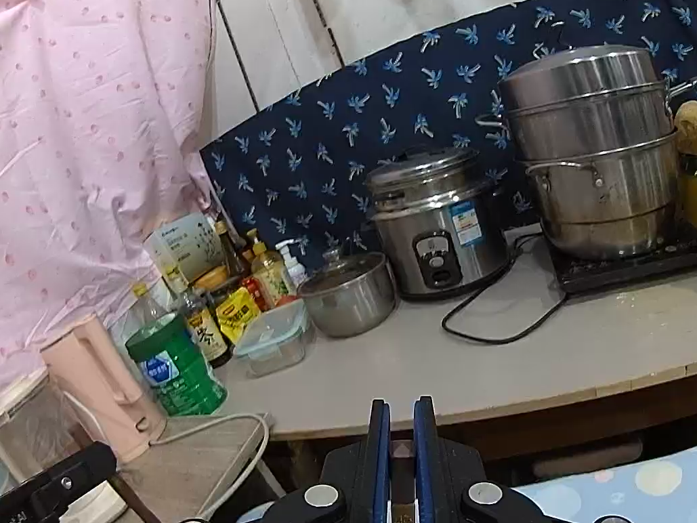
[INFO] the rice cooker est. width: 0.215 metres.
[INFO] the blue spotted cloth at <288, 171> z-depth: 1.028 metres.
